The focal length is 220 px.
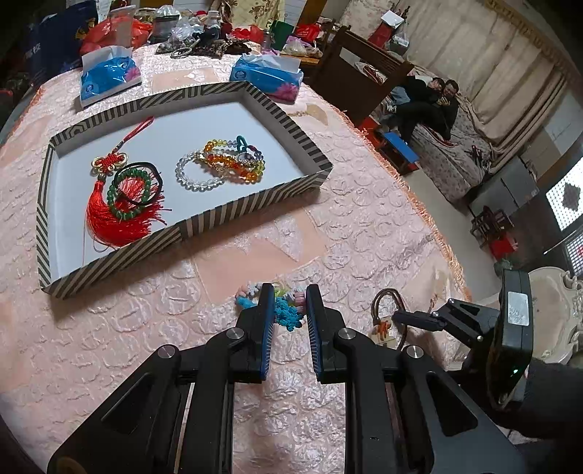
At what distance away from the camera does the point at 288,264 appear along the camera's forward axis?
0.712ft

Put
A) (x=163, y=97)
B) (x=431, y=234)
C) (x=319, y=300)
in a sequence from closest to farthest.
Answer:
(x=319, y=300)
(x=163, y=97)
(x=431, y=234)

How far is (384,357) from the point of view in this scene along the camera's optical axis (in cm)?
6.7

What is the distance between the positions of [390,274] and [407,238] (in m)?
0.075

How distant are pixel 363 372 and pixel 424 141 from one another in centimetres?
253.7

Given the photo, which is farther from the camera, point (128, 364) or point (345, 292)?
point (345, 292)

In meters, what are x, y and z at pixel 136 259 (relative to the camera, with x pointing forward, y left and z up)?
(0.164, 0.133, -0.018)

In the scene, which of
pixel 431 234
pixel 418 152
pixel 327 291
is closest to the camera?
pixel 327 291

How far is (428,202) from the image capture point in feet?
5.890

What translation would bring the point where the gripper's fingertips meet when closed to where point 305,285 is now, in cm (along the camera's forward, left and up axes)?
(8.2, -1.7, -1.0)

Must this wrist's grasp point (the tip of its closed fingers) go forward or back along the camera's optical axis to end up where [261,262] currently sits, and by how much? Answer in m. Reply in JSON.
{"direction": "forward", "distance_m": 0.079}

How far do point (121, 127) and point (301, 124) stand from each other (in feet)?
0.941

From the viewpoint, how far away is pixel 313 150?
0.263m

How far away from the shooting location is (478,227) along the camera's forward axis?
1.905 m

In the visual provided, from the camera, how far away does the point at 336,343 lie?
0.076 m

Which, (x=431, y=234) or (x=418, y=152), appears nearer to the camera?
(x=431, y=234)

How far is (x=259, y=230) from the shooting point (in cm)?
22.5

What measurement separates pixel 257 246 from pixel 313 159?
13.4 cm

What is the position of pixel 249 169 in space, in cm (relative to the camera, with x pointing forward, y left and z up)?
(24.6, 4.4, 7.9)

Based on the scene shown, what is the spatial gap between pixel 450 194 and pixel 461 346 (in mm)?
2332

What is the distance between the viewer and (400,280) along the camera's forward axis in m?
0.253

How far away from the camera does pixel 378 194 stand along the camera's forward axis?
0.315 m

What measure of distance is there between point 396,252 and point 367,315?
102mm

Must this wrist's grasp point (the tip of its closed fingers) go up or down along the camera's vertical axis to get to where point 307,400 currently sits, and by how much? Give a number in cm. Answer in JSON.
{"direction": "down", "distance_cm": 10.7}

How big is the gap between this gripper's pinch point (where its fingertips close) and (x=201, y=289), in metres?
0.090

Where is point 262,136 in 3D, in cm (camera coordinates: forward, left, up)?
(29.4, 3.7, 14.5)
